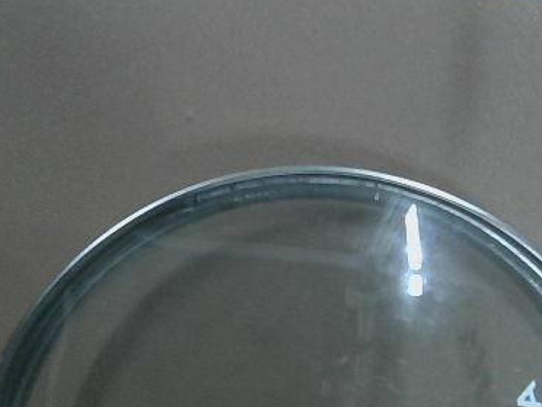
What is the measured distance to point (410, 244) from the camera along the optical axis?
18.6 cm

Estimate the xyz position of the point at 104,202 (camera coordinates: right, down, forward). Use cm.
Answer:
(-4.6, 0.0, 18.6)

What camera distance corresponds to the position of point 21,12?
0.611 feet

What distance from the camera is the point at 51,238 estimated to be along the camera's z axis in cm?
18.7

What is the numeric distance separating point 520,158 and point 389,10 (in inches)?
2.09

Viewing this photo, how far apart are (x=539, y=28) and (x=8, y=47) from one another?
5.66 inches

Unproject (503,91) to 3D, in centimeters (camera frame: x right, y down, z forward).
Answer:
(6.2, -3.0, 18.3)

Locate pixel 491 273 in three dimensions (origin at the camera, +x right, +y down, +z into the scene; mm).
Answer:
(60, 19, 185)

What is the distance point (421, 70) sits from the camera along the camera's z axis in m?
0.184

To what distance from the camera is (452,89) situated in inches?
7.22

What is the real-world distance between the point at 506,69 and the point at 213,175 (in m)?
0.084

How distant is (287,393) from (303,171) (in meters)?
0.062

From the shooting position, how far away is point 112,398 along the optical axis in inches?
7.40

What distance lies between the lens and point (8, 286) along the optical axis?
0.613 feet

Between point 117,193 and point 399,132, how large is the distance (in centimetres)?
7.9

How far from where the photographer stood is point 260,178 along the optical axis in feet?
0.608

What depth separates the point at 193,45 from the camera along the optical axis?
18.5 centimetres

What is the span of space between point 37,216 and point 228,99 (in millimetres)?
61
